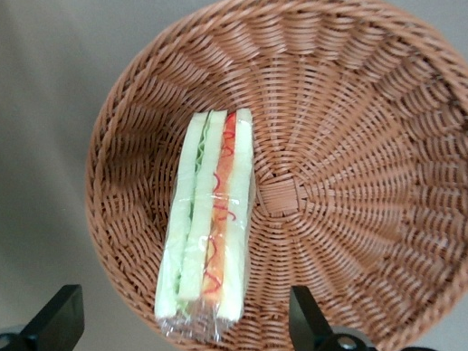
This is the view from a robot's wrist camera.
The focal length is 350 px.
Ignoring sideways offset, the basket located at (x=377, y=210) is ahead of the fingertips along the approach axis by 0.121 m.
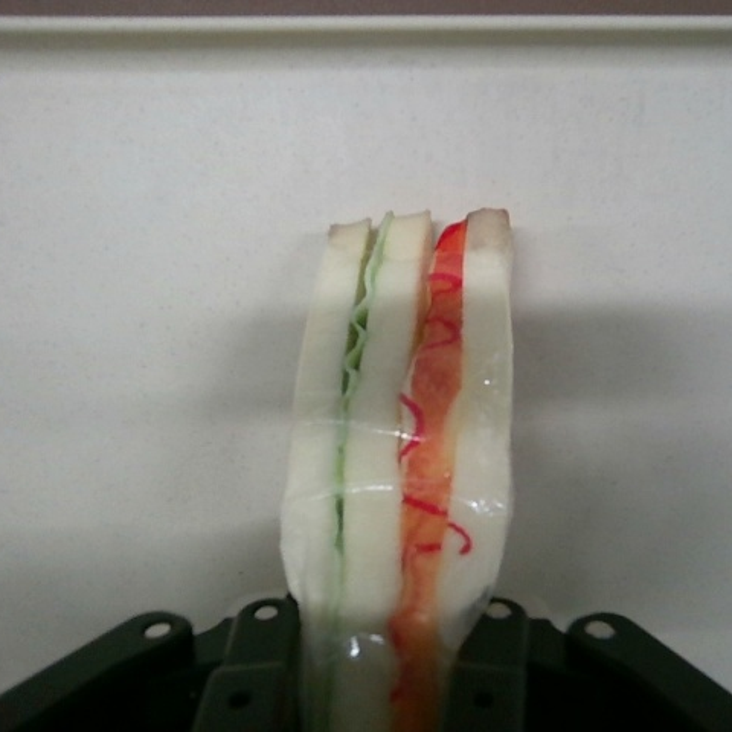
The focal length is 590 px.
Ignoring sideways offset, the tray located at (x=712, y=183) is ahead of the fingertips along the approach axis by 0.028 m.
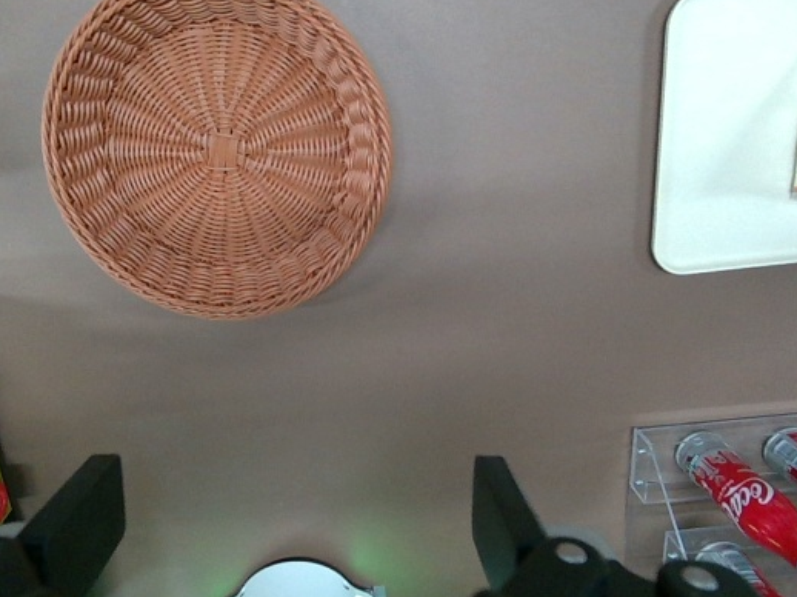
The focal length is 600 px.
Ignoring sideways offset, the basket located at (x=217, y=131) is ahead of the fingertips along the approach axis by 0.395 m.
